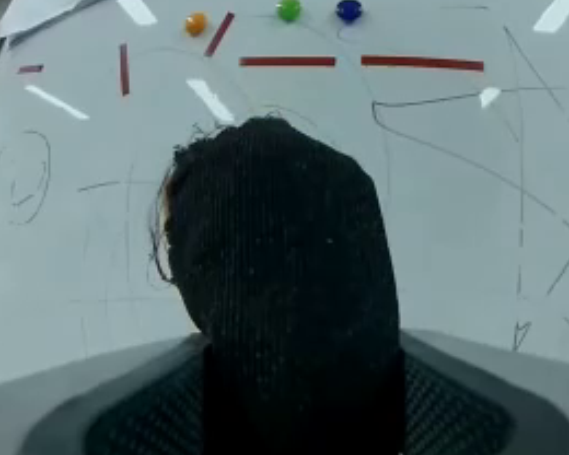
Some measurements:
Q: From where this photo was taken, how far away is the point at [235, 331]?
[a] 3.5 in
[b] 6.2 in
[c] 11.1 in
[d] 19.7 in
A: a
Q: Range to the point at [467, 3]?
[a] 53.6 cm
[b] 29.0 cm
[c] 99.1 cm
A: b
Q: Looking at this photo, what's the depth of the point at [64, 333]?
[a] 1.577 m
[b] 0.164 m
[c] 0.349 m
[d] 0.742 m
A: c
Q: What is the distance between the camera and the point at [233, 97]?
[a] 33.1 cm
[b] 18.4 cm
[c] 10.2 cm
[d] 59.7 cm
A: a
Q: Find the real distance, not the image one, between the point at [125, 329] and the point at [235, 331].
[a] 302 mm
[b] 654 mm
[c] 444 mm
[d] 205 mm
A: a
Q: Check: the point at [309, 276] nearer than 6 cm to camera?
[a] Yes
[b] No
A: b
